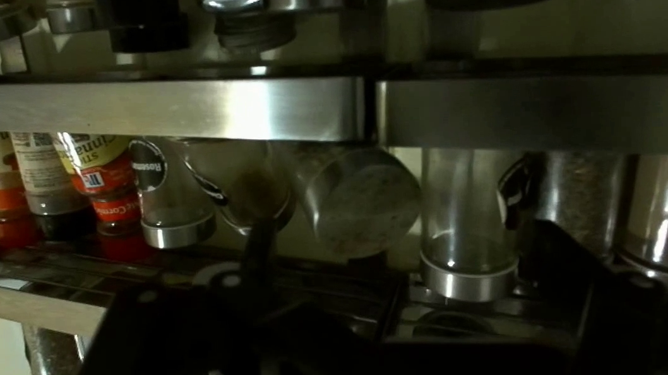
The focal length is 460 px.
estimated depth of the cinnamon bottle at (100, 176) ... 10.5 inches
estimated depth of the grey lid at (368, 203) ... 6.8 inches
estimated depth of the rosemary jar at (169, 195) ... 10.2 inches
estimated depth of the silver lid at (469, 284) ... 8.0 inches
